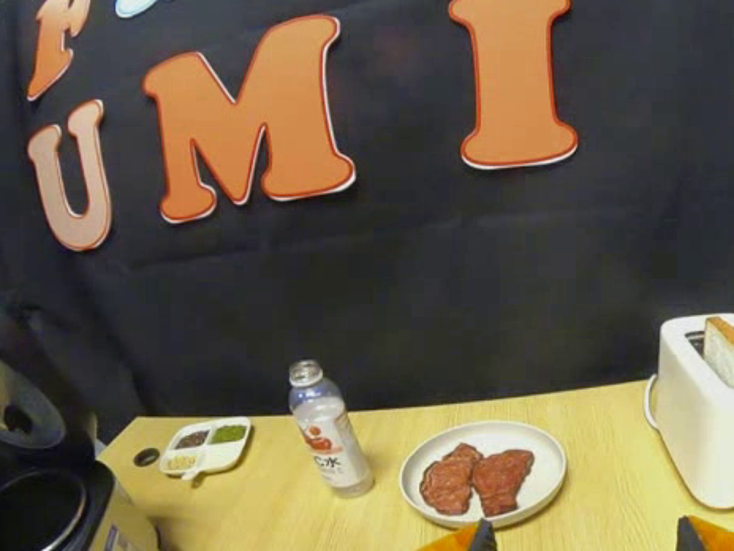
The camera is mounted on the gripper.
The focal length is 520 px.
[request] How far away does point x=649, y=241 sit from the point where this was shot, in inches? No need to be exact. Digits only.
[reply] 25
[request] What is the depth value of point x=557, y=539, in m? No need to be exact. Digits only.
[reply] 0.42
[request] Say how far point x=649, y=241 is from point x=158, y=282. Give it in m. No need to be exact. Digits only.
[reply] 0.82
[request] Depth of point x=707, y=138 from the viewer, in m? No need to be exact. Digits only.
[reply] 0.56
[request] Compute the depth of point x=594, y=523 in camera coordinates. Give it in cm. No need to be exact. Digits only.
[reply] 43
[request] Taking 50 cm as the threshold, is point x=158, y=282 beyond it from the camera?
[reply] yes
